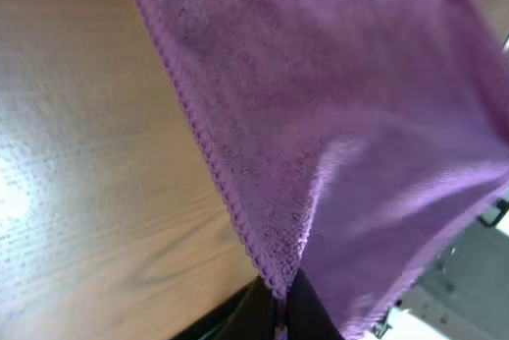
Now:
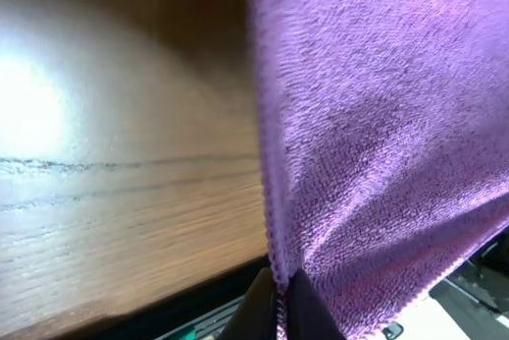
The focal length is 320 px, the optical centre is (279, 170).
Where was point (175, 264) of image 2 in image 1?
out of view
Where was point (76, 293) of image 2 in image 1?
out of view
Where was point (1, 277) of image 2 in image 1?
out of view
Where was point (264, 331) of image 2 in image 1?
on the gripper
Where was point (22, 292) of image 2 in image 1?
out of view
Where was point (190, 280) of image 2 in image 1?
out of view
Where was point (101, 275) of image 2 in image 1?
out of view
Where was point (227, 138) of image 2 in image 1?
[135, 298]
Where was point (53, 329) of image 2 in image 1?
out of view
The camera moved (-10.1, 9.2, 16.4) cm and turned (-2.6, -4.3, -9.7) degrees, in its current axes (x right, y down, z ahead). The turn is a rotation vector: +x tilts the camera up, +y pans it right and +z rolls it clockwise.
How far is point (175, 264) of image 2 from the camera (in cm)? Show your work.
Same point in image 1: out of view, so can't triangulate
Depth ≈ 18.2 cm
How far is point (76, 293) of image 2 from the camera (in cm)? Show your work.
Same point in image 1: out of view, so can't triangulate
Depth ≈ 14.7 cm
